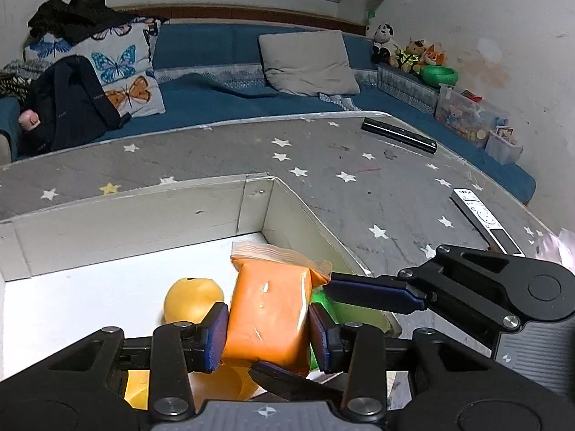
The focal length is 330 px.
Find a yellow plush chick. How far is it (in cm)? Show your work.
Pixel: (190, 298)
Edge pixels: (164, 300), (223, 300)
Apparent span = 223 - 164 = 59 px
Real span: about 4.3 cm
Distance from the camera = focal length * real span / apparent span = 330 * 4.3 / 59 = 24.1 cm
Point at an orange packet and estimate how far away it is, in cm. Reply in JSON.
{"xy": [277, 280], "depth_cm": 16.6}
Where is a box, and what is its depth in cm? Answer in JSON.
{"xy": [470, 119], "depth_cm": 159.3}
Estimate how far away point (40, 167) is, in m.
0.392
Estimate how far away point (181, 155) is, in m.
0.454
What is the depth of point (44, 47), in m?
1.058
